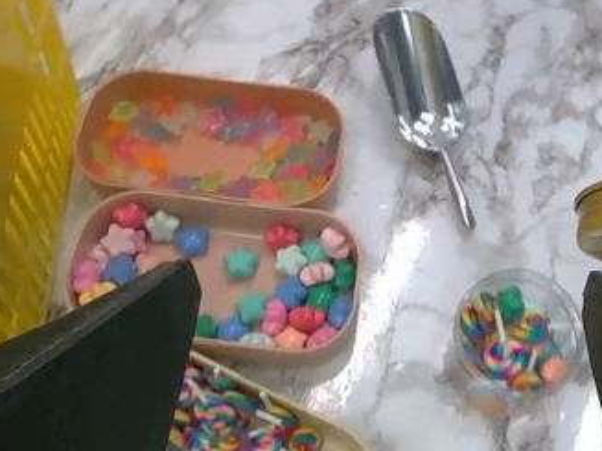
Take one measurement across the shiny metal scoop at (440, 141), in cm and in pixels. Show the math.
Physical size ≈ 17.9 cm
Opposite edges: (396, 10), (469, 228)
Size in pixels = √((469 - 396)² + (228 - 10)²) = 230 px
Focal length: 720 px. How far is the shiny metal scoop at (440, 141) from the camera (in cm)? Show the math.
Distance = focal length · physical size / size in pixels = 720 · 17.9 / 230 = 56.0 cm
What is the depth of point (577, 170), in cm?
58.1
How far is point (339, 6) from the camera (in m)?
0.64
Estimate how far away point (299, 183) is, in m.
0.53
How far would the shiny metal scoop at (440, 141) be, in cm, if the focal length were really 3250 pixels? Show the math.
Distance = focal length · physical size / size in pixels = 3250 · 17.9 / 230 = 252.9 cm
